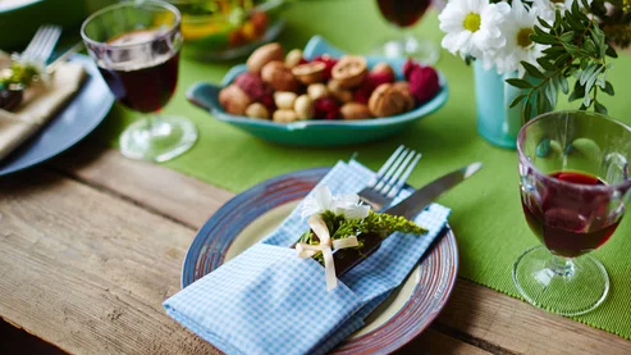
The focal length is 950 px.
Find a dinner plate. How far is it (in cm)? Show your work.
Location: (382, 322)
Endpoints: (213, 217), (435, 317)
Size in pixels = sqrt((435 - 213)**2 + (317 - 217)**2) = 243 px
Actual size ~ 19.9 cm
Depth = focal length * actual size / size in pixels = 950 * 19.9 / 243 = 77.8 cm
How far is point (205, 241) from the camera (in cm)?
79.7
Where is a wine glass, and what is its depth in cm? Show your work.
Location: (574, 205)
Endpoints: (556, 310), (589, 113)
Size in pixels = sqrt((589 - 556)**2 + (310 - 113)**2) = 200 px
Actual size ~ 15.9 cm
Depth = focal length * actual size / size in pixels = 950 * 15.9 / 200 = 75.5 cm
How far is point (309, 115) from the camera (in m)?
0.93
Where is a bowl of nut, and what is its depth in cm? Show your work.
Location: (320, 95)
Endpoints: (187, 95), (446, 95)
Size in pixels = 446 - 187 = 259 px
Actual size ~ 25.8 cm
Depth = focal length * actual size / size in pixels = 950 * 25.8 / 259 = 94.6 cm
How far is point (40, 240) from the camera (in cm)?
84.1
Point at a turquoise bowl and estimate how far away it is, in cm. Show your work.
Location: (315, 128)
Endpoints: (187, 98), (435, 110)
Size in pixels = sqrt((435 - 187)**2 + (110 - 98)**2) = 248 px
Actual size ~ 24.3 cm
Depth = focal length * actual size / size in pixels = 950 * 24.3 / 248 = 93.1 cm
